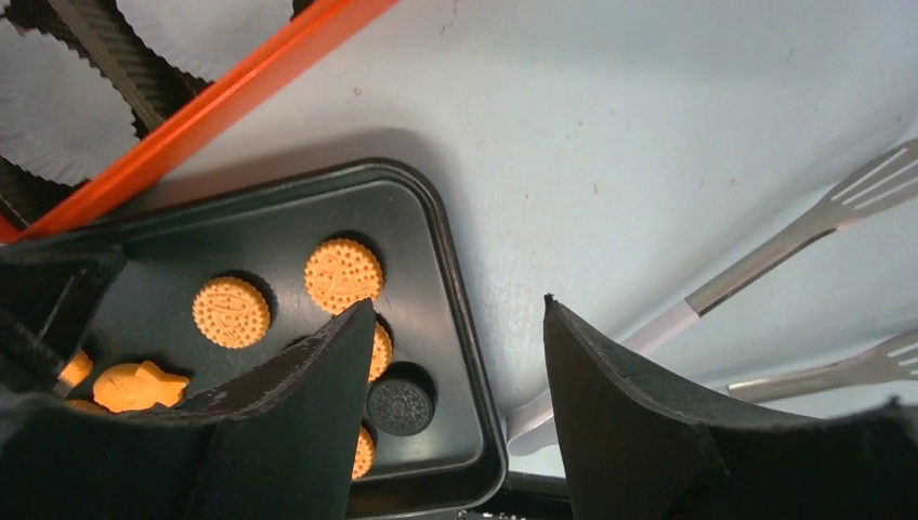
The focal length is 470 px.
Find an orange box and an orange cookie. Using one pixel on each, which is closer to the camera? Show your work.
Orange box: at (173, 148), depth ≈ 23.9 cm
Orange cookie: at (342, 265), depth ≈ 27.9 cm
Compare the depths: 23.9 < 27.9
Closer: orange box
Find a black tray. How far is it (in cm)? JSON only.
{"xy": [247, 233], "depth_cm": 28.7}
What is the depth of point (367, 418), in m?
0.327
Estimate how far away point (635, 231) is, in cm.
27.3
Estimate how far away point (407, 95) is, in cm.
25.7
